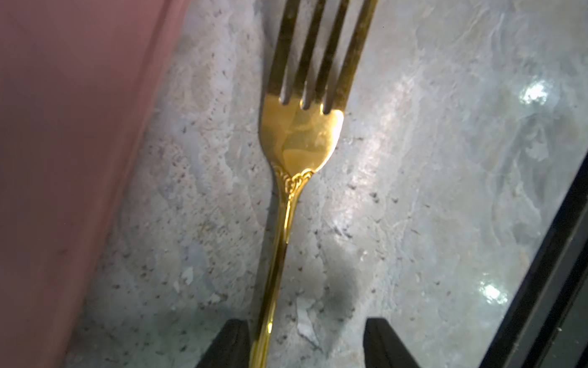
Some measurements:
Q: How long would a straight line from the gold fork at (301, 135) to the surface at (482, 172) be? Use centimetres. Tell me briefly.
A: Going straight from the gold fork at (301, 135) to the surface at (482, 172) covers 7.6 centimetres.
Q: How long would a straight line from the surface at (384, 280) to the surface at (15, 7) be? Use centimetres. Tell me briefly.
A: Going straight from the surface at (384, 280) to the surface at (15, 7) covers 14.7 centimetres.
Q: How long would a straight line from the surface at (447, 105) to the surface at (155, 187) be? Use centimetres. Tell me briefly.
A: Going straight from the surface at (447, 105) to the surface at (155, 187) covers 10.9 centimetres.
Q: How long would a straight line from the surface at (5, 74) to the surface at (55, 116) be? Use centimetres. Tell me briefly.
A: Going straight from the surface at (5, 74) to the surface at (55, 116) covers 1.7 centimetres.
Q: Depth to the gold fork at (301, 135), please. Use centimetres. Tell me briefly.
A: The range from the camera to the gold fork at (301, 135) is 9.6 centimetres.
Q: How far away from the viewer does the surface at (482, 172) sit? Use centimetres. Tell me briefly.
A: The camera is separated from the surface at (482, 172) by 11.0 centimetres.
